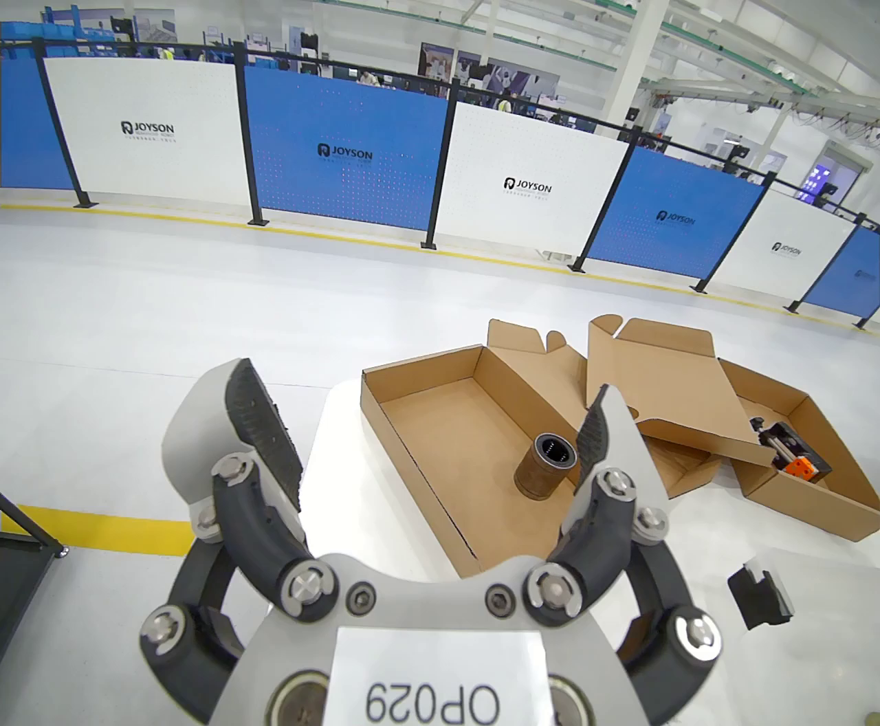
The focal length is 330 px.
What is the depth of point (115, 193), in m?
2.295
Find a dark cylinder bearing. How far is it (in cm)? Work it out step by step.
Pixel: (551, 457)
Endpoints: (521, 493), (564, 440)
Apparent size = sqrt((564 - 521)^2 + (493 - 440)^2) = 68 px
Real size: about 8.3 cm
Depth = focal length * real size / apparent size = 330 * 8.3 / 68 = 40.3 cm
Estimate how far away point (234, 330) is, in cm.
155.2
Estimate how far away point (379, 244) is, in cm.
258.9
